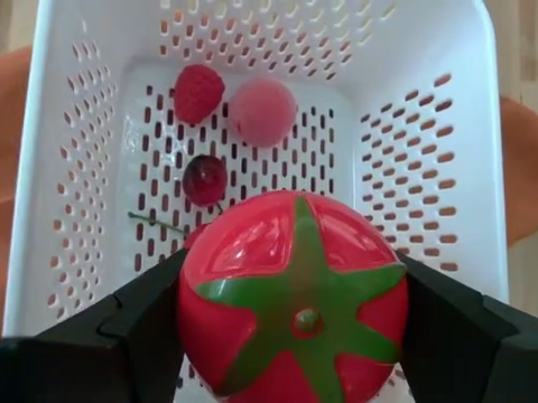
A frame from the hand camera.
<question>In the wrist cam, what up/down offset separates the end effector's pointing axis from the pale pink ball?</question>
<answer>In the gripper's frame, the pale pink ball sits relative to its pointing line, up or down, at 1.5 inches up.</answer>
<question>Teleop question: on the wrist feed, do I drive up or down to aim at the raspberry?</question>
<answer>Seen from the hand camera, aiming at the raspberry calls for a shift up.</answer>
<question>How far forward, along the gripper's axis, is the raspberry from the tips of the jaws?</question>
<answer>In the pointing direction, the distance still to close between the jaws and the raspberry is 3.3 inches.</answer>
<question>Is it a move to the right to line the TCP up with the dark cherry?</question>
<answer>No.</answer>
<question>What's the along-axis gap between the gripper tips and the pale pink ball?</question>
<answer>Counting only the direction the gripper points, the pale pink ball is ahead of the jaw tips by 3.2 inches.</answer>
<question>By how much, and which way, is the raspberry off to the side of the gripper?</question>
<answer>The left/right gap between the gripper fingers and the raspberry measures 1.6 inches to the left.</answer>
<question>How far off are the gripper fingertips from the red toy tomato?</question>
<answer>The straight-line distance between the gripper tips and the red toy tomato is 1.4 inches.</answer>
